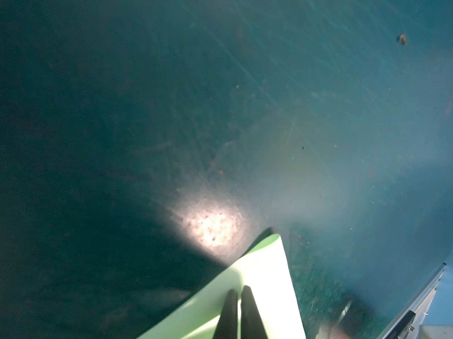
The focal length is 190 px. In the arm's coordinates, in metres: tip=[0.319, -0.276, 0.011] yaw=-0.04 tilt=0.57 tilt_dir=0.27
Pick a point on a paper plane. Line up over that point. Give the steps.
Paper plane: pixel (264, 279)
Going straight down, the gripper lands at: (237, 286)
Offset right in the picture ≈ 0.017 m
Offset up in the picture ≈ -0.004 m
Picture right, in the arm's axes = (cos(yaw), sin(yaw)) = (cos(-0.04), sin(-0.04)) = (0.999, -0.040)
Picture up, in the arm's axes = (-sin(yaw), cos(yaw)) = (0.040, 0.999)
Move = offset right × picture right + offset up × picture up = 0.017 × (0.999, -0.040) + (-0.004) × (0.040, 0.999) = (0.017, -0.005) m
Goal = tip + move = (0.319, -0.276) + (0.017, -0.005) = (0.336, -0.281) m
Length of the move = √(0.017² + (-0.005)²) = 0.018 m
Lined up already (within 0.02 m)? 0.018 < 0.02, so yes
